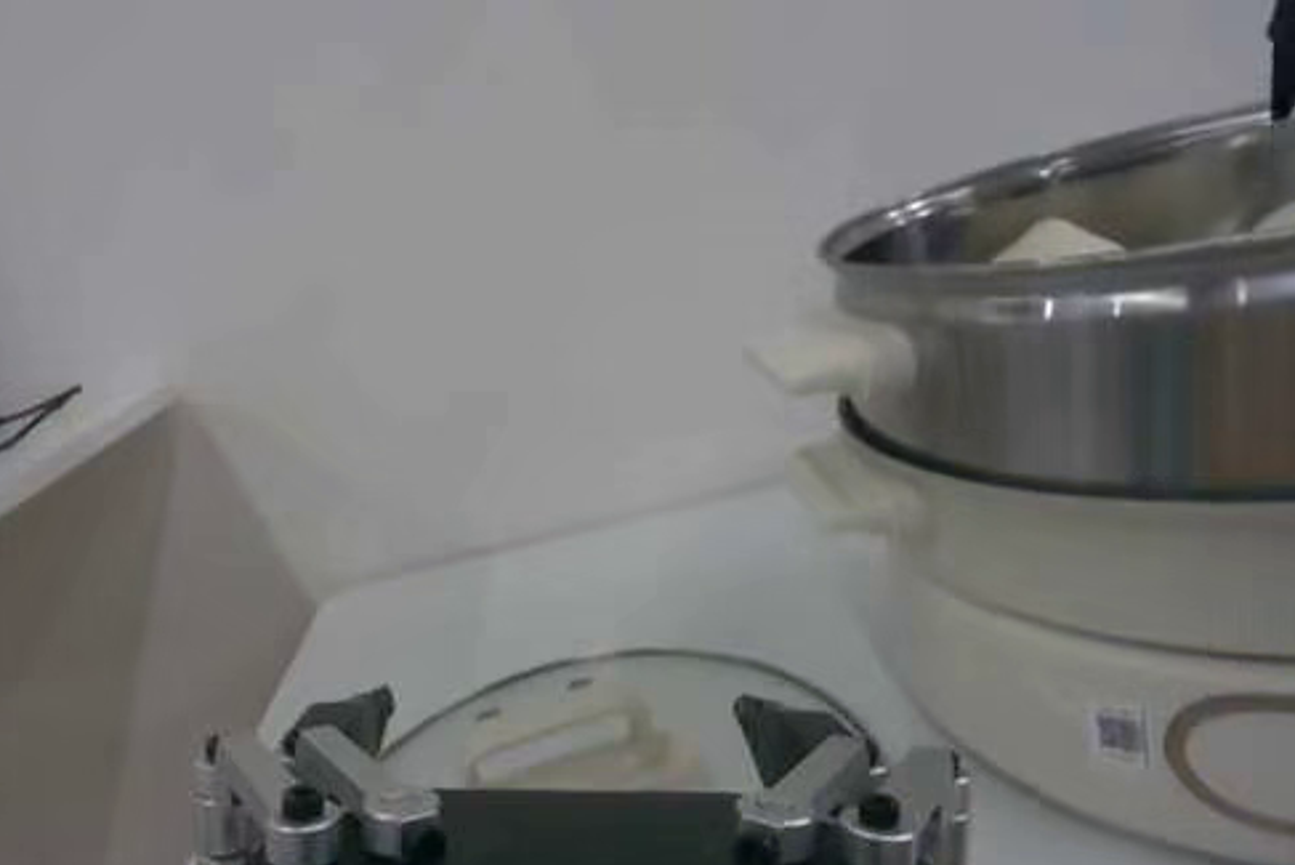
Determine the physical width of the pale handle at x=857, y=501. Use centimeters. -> 3.2 centimeters.
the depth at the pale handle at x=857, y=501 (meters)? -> 0.350 meters.
